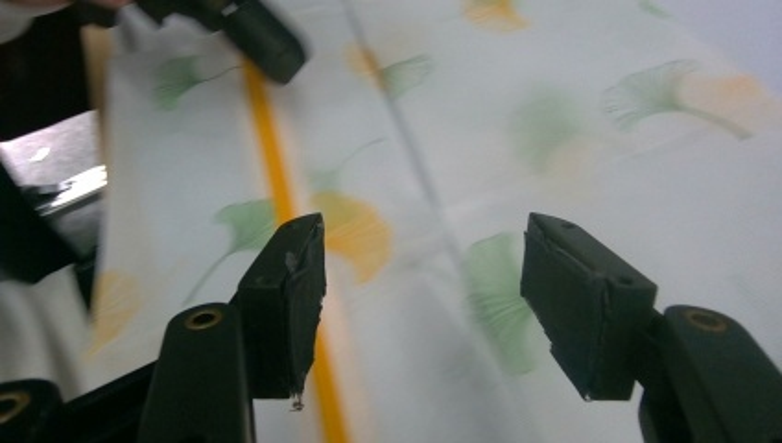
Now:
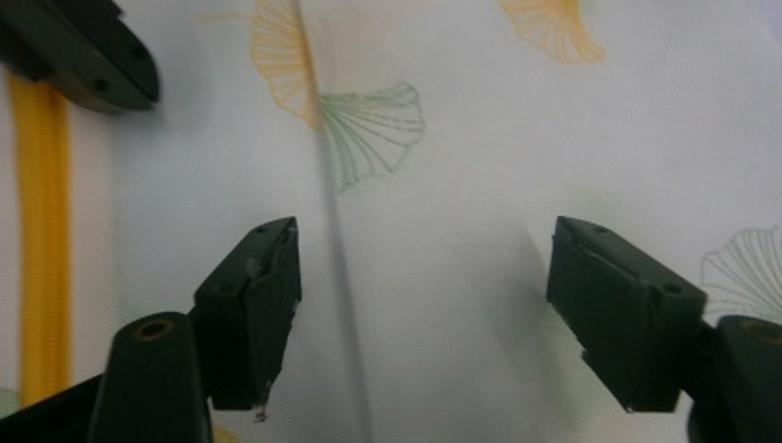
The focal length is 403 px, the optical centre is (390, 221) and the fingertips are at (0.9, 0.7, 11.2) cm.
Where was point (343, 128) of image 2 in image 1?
[395, 82]
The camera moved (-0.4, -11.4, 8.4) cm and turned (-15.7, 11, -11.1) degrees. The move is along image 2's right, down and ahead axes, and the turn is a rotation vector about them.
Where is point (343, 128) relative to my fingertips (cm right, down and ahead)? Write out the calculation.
Match in image 1: (395, 82)
Lens distortion: small
With the camera's turn undone = (395, 82) rotated by (15.7, -11, 11.1) degrees = (355, -64)
Parallax in y = -64 - 128 = -192 px
Pixels from centre = -64 - 221 = -285 px
Depth = (focal length × move down - pixels from centre × move ahead) / parallax = (403 × (-11.4) - (-285) × 8.4) / (-192) = (-4594.2 - (-2394)) / (-192) = -2200.2 / (-192) = 11.5 cm
Right of the camera = (x - centre x) × depth / focal length = (343 - 390) × 11.5 / 403 = -1.3 cm
Down from the camera = (y - centre y) × depth / focal length = (128 - 221) × 11.5 / 403 = -2.7 cm
Offset = (right, down, depth) - fingertips = (-1.3, -2.7, 11.5) - (0.9, 0.7, 11.2) = (-2.2, -3.4, 0.3) cm
Between the fingers? no
